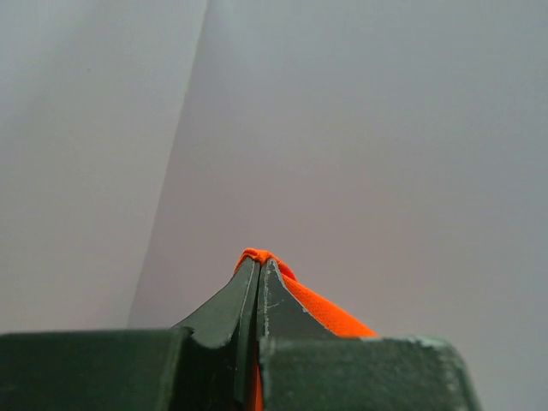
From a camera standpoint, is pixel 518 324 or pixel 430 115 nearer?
pixel 430 115

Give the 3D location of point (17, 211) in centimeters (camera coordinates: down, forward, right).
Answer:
(0.4, 37.6, -29.8)

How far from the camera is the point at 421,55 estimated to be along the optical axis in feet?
1.972

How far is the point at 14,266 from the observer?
39.1 cm

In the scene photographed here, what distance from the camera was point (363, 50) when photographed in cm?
60.8

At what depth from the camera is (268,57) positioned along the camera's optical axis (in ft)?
2.062

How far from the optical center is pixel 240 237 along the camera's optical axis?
0.735 meters

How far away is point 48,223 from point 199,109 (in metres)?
0.354

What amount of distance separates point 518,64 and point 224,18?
0.538 m

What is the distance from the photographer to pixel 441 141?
63.7 centimetres

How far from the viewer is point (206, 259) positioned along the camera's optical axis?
759 mm

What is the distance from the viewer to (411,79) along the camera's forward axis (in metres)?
0.614

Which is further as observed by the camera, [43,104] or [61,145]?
[61,145]

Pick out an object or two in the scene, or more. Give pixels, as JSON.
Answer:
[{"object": "pinched cloth", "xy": [322, 311]}]

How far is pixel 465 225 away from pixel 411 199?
0.126 metres

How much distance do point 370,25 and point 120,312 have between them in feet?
2.593

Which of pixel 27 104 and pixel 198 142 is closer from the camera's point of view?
pixel 27 104

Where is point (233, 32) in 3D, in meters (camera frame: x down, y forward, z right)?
(-0.331, 0.622, -0.087)
